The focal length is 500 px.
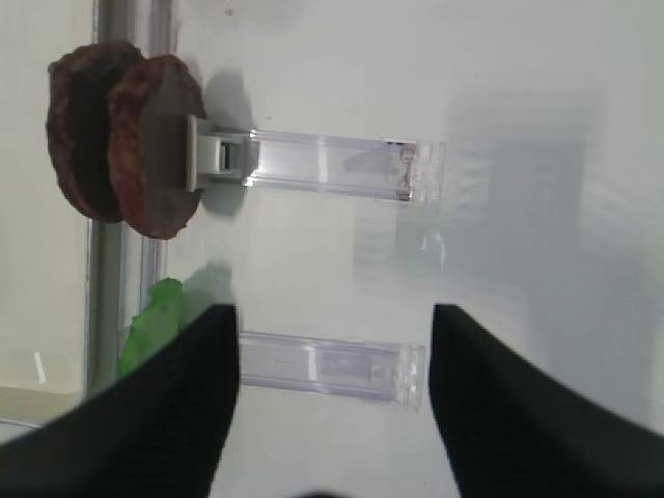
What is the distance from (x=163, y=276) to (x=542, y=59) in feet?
0.847

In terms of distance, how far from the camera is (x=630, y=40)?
0.919 ft

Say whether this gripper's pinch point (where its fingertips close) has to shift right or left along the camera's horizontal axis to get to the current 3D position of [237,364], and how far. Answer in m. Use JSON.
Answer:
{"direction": "left", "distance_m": 0.022}

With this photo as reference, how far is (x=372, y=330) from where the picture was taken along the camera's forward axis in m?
0.313

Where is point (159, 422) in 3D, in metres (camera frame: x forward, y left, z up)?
(0.072, 0.025, -0.027)

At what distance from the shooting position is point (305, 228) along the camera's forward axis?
308 mm

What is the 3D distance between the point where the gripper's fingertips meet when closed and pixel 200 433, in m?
0.040

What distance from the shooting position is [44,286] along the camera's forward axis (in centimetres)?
32.5

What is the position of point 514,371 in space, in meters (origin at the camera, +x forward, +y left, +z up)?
(0.087, -0.031, -0.024)

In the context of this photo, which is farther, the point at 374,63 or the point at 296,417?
the point at 296,417

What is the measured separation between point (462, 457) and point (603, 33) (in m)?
0.267

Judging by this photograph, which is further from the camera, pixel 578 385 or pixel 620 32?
pixel 578 385

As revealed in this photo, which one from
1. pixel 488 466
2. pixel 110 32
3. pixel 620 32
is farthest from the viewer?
pixel 110 32

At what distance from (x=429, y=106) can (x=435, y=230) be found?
0.073 metres

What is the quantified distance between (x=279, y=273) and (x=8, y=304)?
177 mm

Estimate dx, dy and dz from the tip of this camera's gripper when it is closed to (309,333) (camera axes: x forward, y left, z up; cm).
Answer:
(19.4, 1.5, -3.8)

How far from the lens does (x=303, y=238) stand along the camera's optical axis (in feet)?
1.013

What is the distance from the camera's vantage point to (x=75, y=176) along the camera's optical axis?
22.2cm

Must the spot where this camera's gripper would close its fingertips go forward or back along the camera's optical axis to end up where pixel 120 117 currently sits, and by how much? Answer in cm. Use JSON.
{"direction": "forward", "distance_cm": 8.8}

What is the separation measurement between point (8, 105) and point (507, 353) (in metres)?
0.333

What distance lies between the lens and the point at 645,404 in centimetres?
30.6

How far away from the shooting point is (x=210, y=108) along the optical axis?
30.3cm

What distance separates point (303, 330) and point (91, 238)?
137 millimetres

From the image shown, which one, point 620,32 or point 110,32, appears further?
point 110,32

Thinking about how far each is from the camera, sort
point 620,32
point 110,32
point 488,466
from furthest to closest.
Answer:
point 110,32, point 620,32, point 488,466

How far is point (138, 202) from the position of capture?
0.223 m

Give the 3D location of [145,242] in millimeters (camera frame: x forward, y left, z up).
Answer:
(318, 118, -6)
